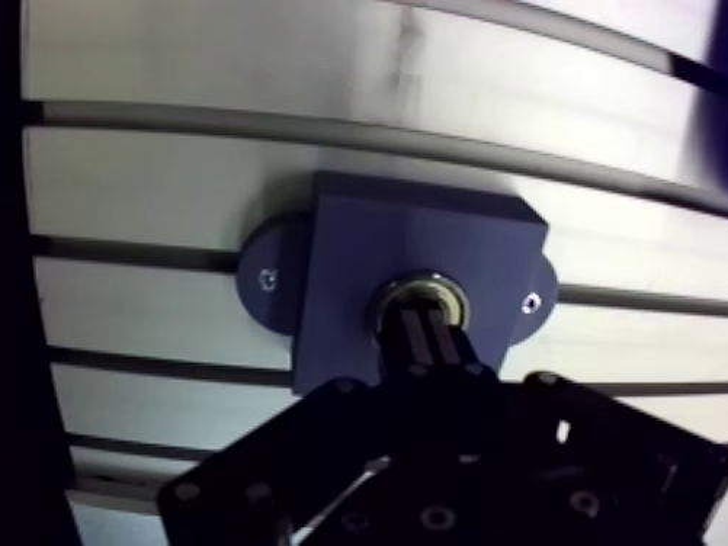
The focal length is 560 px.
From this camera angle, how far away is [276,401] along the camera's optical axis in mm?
225

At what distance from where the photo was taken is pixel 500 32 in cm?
16.5

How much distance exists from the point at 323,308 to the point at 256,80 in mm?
76

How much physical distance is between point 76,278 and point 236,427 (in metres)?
0.093

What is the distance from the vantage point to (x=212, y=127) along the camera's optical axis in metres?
0.175

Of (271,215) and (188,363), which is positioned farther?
(188,363)

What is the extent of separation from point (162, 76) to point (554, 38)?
0.423 feet

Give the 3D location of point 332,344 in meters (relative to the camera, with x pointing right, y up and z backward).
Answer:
(-0.011, -0.024, -0.186)

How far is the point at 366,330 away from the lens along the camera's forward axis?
18.4 cm

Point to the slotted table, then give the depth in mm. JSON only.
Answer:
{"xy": [173, 144], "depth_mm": 169}

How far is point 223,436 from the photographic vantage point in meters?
0.231

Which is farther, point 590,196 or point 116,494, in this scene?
point 116,494

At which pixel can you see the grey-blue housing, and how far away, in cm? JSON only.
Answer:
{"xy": [348, 262], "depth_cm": 17.4}

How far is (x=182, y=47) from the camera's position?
6.09 inches

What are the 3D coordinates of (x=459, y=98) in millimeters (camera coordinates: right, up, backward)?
(32, 57, -174)

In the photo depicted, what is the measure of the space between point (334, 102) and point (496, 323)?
0.301 feet

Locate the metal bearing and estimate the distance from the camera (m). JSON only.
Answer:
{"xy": [425, 280], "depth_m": 0.176}

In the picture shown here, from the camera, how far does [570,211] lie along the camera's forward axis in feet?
0.656

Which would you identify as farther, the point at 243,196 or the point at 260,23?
the point at 243,196

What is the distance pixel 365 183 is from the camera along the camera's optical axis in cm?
17.7
